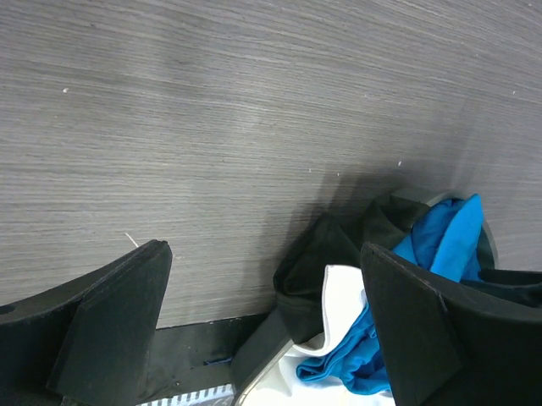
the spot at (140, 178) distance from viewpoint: 255 millimeters
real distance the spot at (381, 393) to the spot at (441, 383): 353 millimeters
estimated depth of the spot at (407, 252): 315 millimeters
